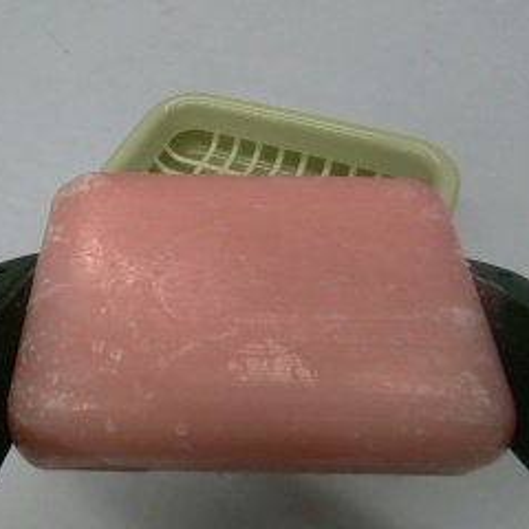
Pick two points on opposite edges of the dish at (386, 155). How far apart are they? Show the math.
Physical size ≈ 11.9 cm
Edge pixels: (135, 130), (455, 166)
Apparent size = sqrt((455 - 135)^2 + (166 - 130)^2) = 322 px
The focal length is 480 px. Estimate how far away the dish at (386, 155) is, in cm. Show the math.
Distance = focal length * physical size / apparent size = 480 * 11.9 / 322 = 17.7 cm
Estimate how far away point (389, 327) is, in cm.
7.1
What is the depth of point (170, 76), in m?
0.266
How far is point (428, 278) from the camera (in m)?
0.076
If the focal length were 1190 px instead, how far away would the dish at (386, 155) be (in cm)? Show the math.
Distance = focal length * physical size / apparent size = 1190 * 11.9 / 322 = 44.0 cm
